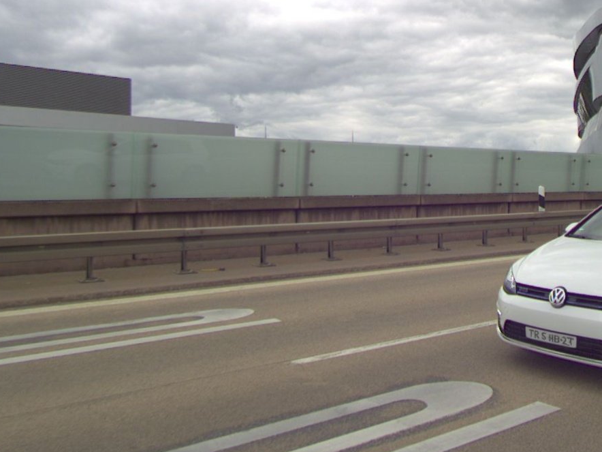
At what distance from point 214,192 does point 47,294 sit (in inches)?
147

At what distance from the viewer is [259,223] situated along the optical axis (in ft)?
34.5

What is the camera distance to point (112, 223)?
1068cm

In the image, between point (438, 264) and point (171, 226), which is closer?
point (171, 226)

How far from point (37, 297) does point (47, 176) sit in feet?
7.72

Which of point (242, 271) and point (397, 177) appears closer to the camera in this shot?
point (242, 271)

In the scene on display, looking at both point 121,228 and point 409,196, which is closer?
point 121,228

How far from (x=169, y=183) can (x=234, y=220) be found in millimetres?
1300

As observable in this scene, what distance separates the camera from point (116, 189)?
1070cm

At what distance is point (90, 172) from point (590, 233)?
24.1ft

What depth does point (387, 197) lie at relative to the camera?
13448mm

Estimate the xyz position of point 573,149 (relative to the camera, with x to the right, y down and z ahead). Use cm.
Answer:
(720, -192, 1708)

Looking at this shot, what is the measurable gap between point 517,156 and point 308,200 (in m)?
6.17

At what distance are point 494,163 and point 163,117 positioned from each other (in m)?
59.2

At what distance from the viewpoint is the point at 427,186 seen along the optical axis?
1427cm

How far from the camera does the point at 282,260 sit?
11222 mm

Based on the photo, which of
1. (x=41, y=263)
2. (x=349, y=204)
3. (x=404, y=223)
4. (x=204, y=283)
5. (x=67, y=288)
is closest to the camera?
(x=67, y=288)

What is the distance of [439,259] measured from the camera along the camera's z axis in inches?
464

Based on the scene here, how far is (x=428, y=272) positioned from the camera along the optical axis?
1030 centimetres

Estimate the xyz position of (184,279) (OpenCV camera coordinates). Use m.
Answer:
(-1.52, 0.68, 9.40)

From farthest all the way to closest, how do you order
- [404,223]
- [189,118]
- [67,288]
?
[189,118] → [404,223] → [67,288]

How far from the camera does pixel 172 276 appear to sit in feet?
31.7

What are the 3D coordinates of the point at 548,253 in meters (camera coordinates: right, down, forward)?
(2.09, 0.23, 5.54)
